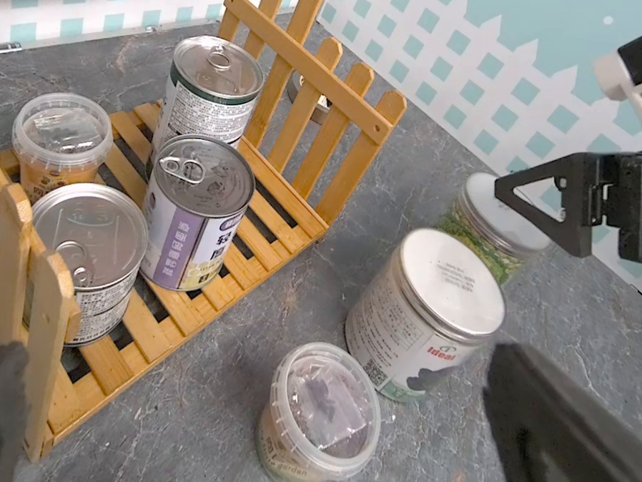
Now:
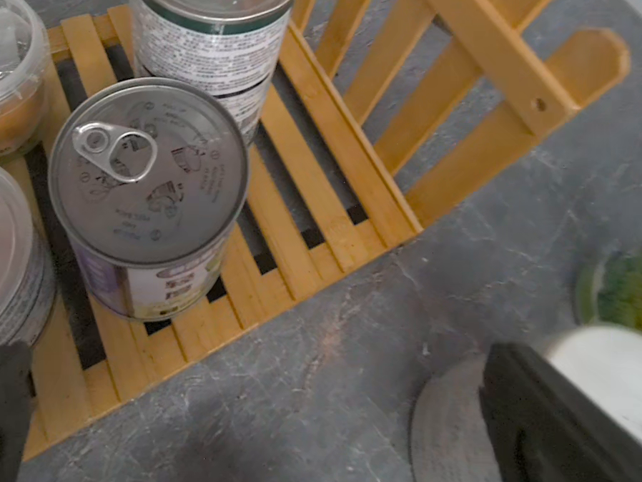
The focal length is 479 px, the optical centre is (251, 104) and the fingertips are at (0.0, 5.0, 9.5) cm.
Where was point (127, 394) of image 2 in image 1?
[188, 331]
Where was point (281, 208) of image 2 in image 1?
[249, 224]
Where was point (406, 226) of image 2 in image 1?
[319, 225]
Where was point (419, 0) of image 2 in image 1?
[311, 89]
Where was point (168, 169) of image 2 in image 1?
[212, 176]
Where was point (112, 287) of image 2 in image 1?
[186, 250]
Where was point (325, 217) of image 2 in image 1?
[274, 225]
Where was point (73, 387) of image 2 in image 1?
[155, 332]
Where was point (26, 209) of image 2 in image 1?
[135, 208]
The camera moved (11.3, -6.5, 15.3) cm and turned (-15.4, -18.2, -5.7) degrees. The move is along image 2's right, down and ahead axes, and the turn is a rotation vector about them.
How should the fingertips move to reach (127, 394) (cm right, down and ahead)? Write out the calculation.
In image 1: (188, 331)
Lens distortion: small
With the camera's turn undone = (188, 331) rotated by (15.4, 18.2, 5.7) degrees = (327, 189)
Shift in y = 189 - 394 = -205 px
Pixels from centre = 189 - 104 = 85 px
Depth = (focal length × move down - pixels from centre × move ahead) / shift = (479 × (-6.5) - 85 × 15.3) / (-205) = (-3113.5 - 1300.5) / (-205) = -4414 / (-205) = 21.5 cm
Right of the camera ≈ -5.6 cm
Down from the camera ≈ 12.2 cm
From the fingertips = (right, down, depth) - fingertips = (-5.6, 12.2, 21.5) - (0.0, 5.0, 9.5) = (-5.6, 7.2, 12.0) cm
Between the fingers? no
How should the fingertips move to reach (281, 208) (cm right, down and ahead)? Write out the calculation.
In image 1: (249, 224)
Lens distortion: small
With the camera's turn undone = (249, 224) rotated by (15.4, 18.2, 5.7) degrees = (399, 101)
Shift in x = 399 - 281 = 118 px
Pixels from centre = 399 - 251 = 148 px
Depth = (focal length × move right - pixels from centre × move ahead) / shift = (479 × 11.3 - 148 × 15.3) / 118 = (5412.7 - 2264.4) / 118 = 3148.3 / 118 = 26.7 cm
Right of the camera ≈ 1.7 cm
Down from the camera ≈ 5.4 cm
From the fingertips = (right, down, depth) - fingertips = (1.7, 5.4, 26.7) - (0.0, 5.0, 9.5) = (1.7, 0.4, 17.2) cm
Between the fingers? no
